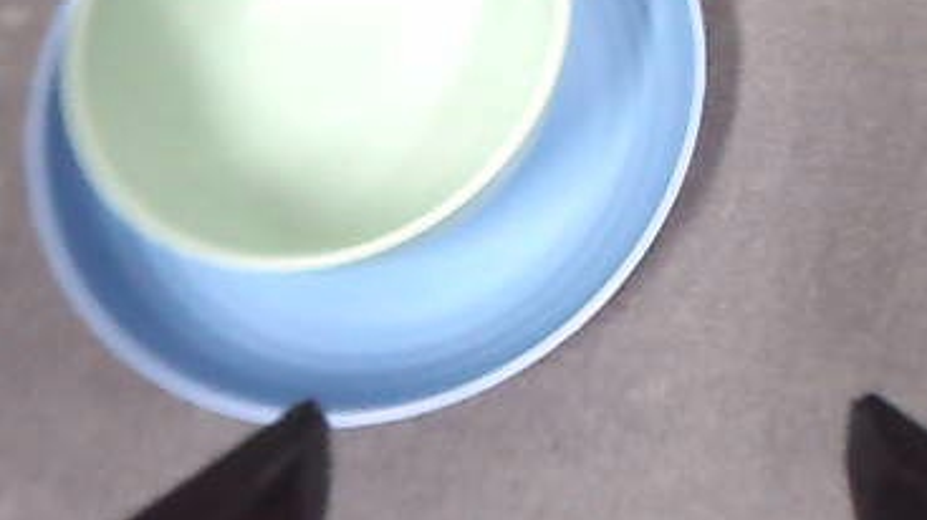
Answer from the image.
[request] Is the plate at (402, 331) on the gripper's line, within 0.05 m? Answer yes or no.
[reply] No
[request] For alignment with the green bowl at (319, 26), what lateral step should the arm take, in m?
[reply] Left: 0.086 m
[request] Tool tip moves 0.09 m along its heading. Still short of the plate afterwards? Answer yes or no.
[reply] Yes
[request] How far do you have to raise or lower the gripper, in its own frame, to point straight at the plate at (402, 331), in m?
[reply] Down: 0.091 m
